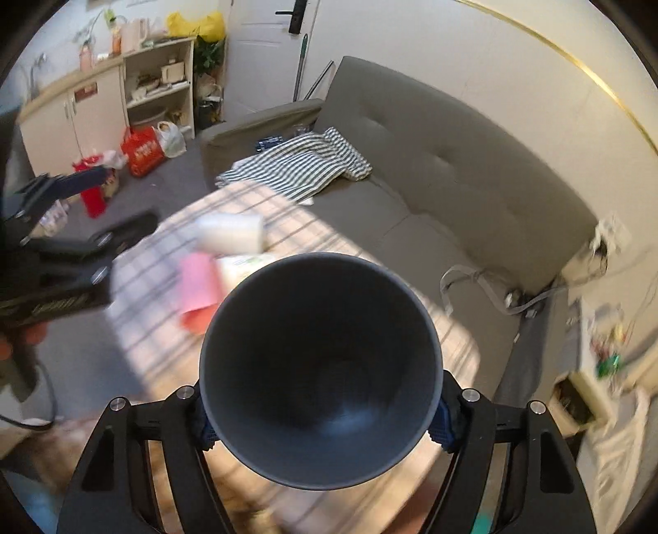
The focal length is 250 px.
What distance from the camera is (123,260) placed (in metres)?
0.333

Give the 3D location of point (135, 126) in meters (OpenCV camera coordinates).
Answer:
(-1.205, -0.932, 1.020)

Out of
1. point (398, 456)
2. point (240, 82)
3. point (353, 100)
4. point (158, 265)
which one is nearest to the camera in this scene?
point (398, 456)

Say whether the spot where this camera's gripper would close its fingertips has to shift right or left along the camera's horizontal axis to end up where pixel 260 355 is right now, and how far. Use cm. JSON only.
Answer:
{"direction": "left", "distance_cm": 3.2}

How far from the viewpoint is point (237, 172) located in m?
0.794

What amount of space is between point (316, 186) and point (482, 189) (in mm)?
574

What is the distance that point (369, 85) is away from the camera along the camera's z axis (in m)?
0.774

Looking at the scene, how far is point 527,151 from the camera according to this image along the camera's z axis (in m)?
0.551

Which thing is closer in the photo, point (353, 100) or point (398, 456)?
point (398, 456)

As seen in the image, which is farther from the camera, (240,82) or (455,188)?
(240,82)

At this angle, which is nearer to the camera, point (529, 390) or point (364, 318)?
point (364, 318)

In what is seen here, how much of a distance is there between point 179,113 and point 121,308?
1873 millimetres

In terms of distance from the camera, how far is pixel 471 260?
0.833m

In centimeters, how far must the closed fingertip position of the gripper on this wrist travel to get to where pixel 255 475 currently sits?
23.6

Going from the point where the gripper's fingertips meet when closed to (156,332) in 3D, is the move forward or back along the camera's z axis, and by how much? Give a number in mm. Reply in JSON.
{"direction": "forward", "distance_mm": 160}

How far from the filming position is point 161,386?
252 mm

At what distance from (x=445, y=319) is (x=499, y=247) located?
22.11 inches

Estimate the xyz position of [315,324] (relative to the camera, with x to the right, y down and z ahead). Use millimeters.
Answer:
(-6, 23, 119)

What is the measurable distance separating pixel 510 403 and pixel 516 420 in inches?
25.74

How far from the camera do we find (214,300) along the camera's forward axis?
27.6cm

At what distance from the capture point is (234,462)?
8.84 inches

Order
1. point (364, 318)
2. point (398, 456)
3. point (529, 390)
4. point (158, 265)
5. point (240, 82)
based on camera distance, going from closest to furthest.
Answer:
1. point (398, 456)
2. point (364, 318)
3. point (158, 265)
4. point (529, 390)
5. point (240, 82)

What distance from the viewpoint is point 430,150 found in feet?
2.526

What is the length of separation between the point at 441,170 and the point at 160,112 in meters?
1.750

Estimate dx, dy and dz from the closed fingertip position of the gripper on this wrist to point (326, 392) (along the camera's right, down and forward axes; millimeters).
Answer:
(-3, 29, 3)

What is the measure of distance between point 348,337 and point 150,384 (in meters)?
0.293

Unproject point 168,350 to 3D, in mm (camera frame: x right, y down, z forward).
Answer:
(-215, 100, 282)
